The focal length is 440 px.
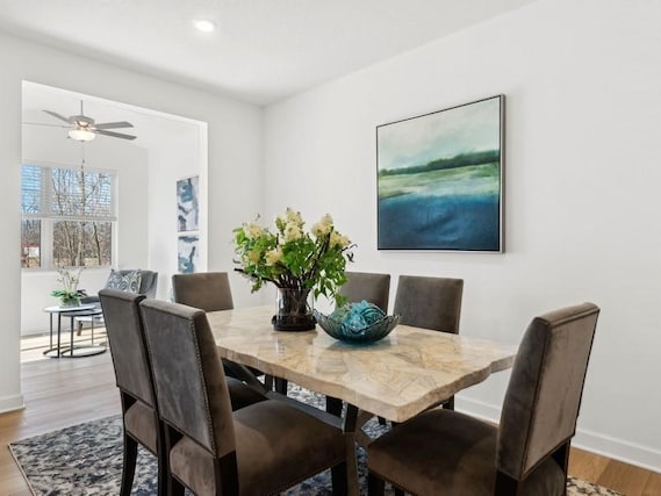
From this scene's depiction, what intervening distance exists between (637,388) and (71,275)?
6.13 metres

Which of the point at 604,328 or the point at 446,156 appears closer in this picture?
the point at 604,328

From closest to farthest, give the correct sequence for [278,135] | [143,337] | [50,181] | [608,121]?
1. [143,337]
2. [608,121]
3. [278,135]
4. [50,181]

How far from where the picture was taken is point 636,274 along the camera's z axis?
2295 millimetres

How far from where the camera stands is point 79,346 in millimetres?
4796

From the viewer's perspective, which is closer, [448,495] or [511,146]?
[448,495]

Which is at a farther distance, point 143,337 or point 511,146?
point 511,146

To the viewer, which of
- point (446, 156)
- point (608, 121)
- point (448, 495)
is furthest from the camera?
point (446, 156)

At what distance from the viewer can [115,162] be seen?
6295 millimetres

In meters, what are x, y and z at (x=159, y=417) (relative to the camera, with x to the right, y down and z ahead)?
(-0.61, 0.61, 1.57)

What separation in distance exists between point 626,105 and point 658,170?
1.24 feet

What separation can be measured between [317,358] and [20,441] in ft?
6.72

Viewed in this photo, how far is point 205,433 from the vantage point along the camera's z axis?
1.31 metres

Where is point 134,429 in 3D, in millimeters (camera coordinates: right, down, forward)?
(-797, 735, 1774)

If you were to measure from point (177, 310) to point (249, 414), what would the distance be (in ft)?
1.80

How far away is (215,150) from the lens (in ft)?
13.8

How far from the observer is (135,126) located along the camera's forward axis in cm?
555

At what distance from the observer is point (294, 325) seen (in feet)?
6.78

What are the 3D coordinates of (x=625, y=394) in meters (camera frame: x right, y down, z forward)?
(1.56, 0.78, 2.36)

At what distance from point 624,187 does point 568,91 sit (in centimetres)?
63

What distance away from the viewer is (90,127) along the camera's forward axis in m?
4.29

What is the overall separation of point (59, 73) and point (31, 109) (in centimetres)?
284

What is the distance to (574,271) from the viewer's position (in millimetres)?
2507
